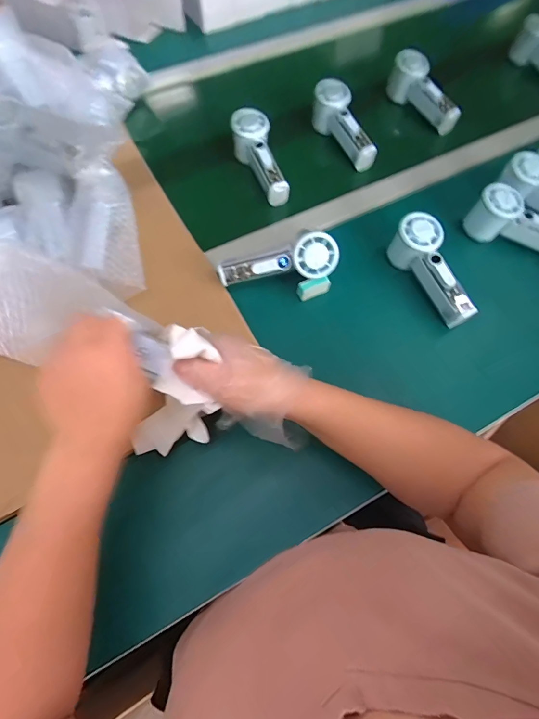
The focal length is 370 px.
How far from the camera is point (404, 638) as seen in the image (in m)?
0.22

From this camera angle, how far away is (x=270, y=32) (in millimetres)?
926

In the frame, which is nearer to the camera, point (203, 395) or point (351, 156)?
point (203, 395)

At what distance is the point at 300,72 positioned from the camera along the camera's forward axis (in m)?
0.93

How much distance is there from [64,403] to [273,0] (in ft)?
3.14

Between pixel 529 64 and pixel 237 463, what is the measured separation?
0.99 m

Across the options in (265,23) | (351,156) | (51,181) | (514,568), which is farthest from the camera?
(265,23)

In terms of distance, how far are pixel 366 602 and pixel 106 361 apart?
0.26 m

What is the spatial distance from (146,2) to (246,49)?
0.29 m

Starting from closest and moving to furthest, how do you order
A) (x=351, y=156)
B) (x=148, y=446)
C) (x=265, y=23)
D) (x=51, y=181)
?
1. (x=148, y=446)
2. (x=51, y=181)
3. (x=351, y=156)
4. (x=265, y=23)

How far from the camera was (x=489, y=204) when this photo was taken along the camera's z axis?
0.51m

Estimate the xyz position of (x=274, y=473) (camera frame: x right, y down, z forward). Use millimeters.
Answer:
(5, 127, 410)

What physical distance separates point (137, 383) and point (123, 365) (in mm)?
22

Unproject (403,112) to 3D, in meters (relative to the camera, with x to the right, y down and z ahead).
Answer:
(0.252, -0.467, 0.699)

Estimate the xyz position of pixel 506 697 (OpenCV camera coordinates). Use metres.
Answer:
(0.115, 0.164, 0.179)

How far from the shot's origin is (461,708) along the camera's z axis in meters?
0.18

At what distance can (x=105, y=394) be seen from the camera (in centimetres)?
30.1

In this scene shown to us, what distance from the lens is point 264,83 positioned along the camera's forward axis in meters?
0.95

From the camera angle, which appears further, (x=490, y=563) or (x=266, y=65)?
(x=266, y=65)

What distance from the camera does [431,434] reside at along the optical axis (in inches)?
13.81

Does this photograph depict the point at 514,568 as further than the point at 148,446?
No

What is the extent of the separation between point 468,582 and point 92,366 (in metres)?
0.31

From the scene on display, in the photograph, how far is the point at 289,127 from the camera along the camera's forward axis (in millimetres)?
1018
